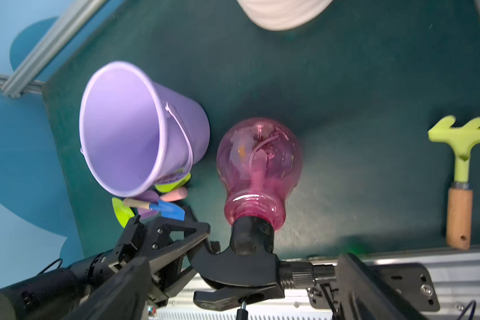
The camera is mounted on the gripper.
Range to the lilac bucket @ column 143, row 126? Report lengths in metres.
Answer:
approximately 0.47 metres
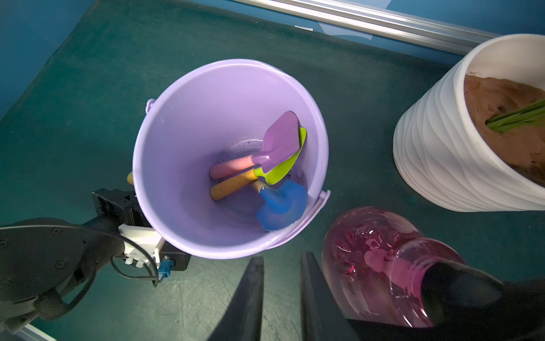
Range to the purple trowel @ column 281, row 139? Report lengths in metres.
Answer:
approximately 0.26 metres
